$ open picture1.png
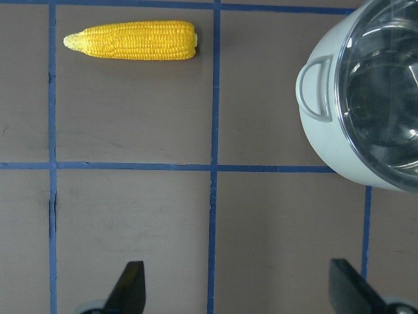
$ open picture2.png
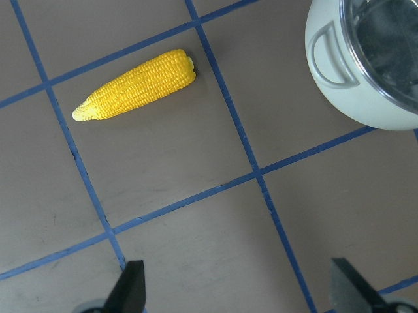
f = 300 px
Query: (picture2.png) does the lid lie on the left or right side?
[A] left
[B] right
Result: B
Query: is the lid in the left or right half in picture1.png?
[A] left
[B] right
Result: B
